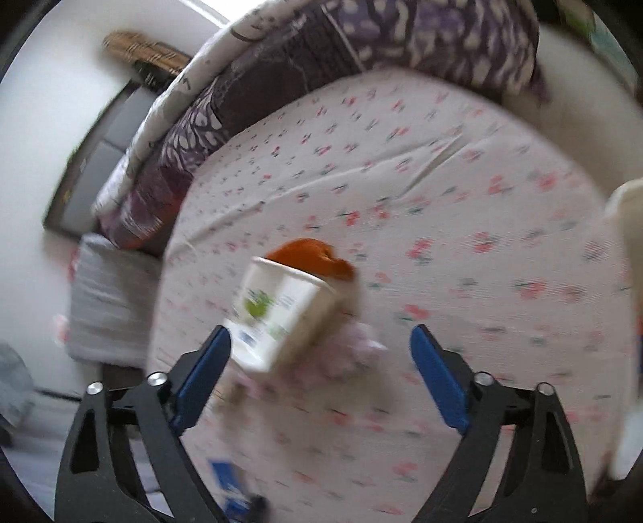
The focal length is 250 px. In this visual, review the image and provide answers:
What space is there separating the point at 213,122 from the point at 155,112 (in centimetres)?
31.8

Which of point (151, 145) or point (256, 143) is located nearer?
point (256, 143)

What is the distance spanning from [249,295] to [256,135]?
0.27m

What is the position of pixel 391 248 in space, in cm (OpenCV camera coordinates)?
(4.9, -1.0, 17.1)

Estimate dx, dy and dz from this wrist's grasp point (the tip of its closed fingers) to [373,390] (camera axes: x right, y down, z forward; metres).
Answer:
(0.034, 0.048, 0.019)

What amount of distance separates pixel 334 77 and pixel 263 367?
1.200ft

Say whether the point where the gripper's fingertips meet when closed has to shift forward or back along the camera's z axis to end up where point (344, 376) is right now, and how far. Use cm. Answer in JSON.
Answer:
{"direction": "forward", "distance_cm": 3.4}

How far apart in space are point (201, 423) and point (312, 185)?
31.4 cm

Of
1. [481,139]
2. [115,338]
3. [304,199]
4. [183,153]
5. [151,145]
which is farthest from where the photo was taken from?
[115,338]

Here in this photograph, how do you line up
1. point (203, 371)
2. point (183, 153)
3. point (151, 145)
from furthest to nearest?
point (151, 145) > point (183, 153) > point (203, 371)

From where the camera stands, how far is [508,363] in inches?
4.09

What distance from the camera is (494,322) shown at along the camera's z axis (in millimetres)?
116

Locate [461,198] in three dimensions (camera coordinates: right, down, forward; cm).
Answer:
(9.6, -4.4, 14.7)

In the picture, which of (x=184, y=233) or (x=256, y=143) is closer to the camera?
(x=256, y=143)

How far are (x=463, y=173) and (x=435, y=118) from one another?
2.64 inches

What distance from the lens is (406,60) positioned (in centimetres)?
24.2

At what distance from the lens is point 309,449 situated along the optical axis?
158mm

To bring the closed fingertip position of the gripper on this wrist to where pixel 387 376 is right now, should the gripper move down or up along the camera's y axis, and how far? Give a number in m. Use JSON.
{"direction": "down", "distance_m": 0.037}

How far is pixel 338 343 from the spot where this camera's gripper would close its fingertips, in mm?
34

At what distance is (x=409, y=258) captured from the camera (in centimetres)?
16.1

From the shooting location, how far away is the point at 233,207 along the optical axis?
0.967ft

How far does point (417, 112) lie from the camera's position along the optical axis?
7.33 inches

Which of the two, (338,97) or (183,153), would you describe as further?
(183,153)

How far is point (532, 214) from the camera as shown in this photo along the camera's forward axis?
0.372ft

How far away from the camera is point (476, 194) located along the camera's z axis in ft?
0.46

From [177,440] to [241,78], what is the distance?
0.46m

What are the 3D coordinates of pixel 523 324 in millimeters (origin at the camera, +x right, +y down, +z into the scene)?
(116, 35, 104)
